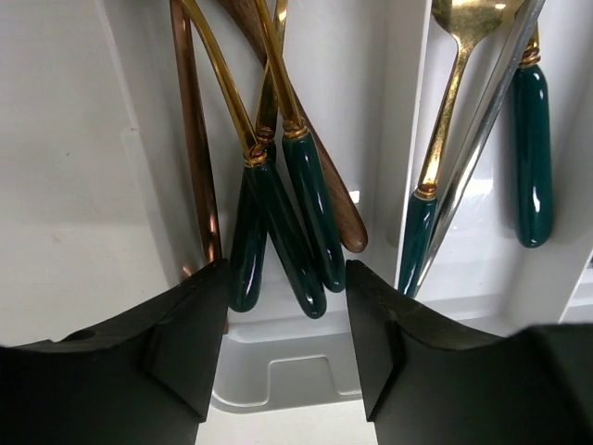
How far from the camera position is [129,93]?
9.5 cm

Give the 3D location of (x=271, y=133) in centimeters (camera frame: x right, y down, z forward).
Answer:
(-1.0, -3.3, 12.7)

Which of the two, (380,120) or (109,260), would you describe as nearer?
(380,120)

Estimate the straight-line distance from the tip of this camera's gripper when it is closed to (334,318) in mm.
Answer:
57

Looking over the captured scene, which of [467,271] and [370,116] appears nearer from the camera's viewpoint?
[370,116]

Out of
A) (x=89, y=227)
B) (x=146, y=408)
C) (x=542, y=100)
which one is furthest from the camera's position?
(x=89, y=227)

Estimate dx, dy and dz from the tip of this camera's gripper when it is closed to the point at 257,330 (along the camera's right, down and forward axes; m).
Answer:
(-0.016, 0.038, 0.042)

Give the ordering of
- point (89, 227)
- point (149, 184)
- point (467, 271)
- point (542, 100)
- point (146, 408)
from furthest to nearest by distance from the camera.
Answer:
point (467, 271) → point (89, 227) → point (542, 100) → point (149, 184) → point (146, 408)

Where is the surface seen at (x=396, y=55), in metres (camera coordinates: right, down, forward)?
(0.031, -0.056, 0.117)

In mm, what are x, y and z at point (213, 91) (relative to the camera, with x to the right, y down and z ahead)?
(-29, -47, 124)

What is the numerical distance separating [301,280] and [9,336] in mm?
157

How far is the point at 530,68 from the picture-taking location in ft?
0.407

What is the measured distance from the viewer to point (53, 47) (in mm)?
118

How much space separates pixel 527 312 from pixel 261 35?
18.0 centimetres

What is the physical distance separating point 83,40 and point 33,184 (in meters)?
0.061

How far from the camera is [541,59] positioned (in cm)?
12.9

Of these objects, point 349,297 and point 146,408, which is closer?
point 146,408

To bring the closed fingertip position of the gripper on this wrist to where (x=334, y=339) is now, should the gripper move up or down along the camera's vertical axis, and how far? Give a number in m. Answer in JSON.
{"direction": "down", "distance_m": 0.044}

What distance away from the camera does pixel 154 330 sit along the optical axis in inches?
3.09

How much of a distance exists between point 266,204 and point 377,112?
2.11 inches

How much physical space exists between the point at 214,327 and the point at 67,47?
10.6 cm

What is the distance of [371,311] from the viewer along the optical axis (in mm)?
97

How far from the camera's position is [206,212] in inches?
5.47

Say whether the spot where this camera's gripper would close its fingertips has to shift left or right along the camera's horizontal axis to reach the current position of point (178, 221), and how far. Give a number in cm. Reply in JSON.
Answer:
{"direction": "left", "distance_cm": 3.7}

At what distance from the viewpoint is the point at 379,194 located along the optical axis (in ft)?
0.490

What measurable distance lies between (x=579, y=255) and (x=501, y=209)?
0.035m

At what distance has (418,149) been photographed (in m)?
0.141
